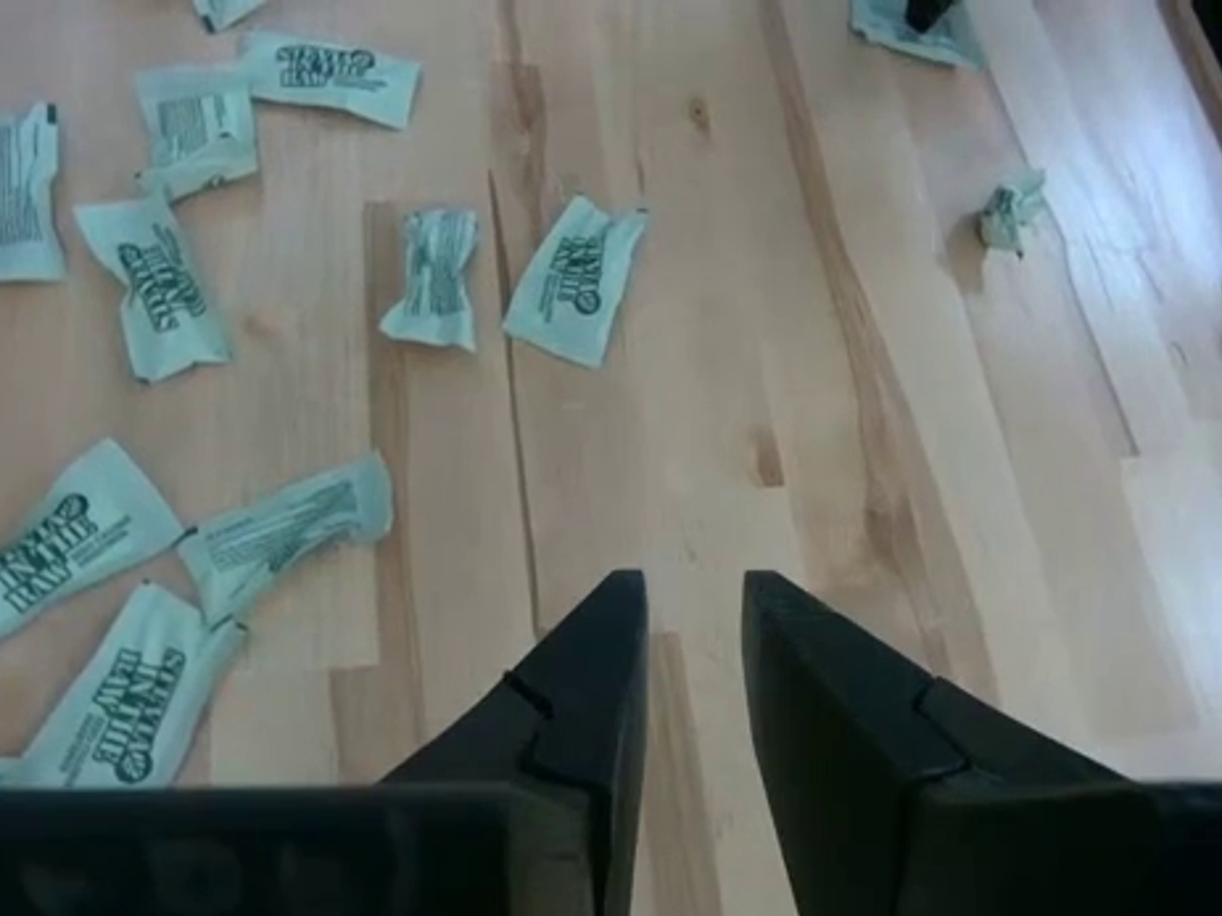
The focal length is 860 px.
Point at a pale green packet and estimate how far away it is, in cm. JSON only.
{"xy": [568, 294], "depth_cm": 28.6}
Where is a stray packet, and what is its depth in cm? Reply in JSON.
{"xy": [104, 523], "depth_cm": 23.4}
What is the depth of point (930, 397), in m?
0.309
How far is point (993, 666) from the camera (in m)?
0.276
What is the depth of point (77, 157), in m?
0.271
